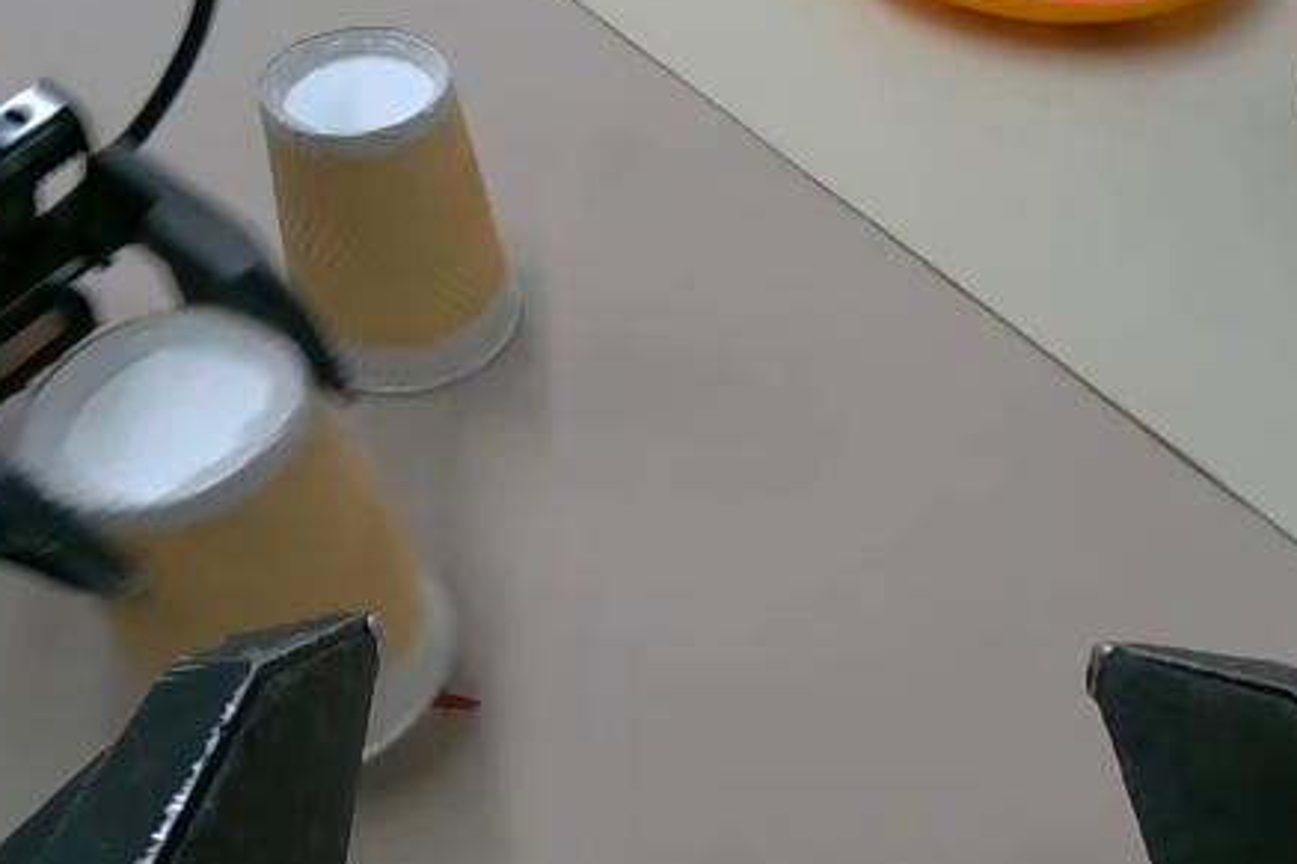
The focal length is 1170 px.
Prompt: What does the paper cup measure lengthwise?
A: 4 inches
B: 6 inches
Response: A: 4 inches

Prompt: camera to the paper cup distance pls
A: 4 inches
B: 13 inches
C: 7 inches
Response: B: 13 inches

Prompt: Is the paper cup more than 5 inches in width?
A: No
B: Yes
Response: A: No

